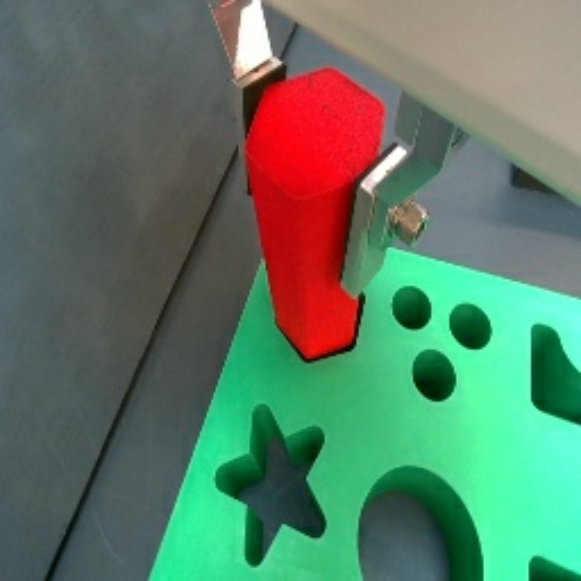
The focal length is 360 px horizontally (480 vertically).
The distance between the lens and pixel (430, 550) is nineteen centimetres.
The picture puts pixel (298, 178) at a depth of eleven centimetres.
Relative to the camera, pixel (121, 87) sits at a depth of twenty-seven centimetres.
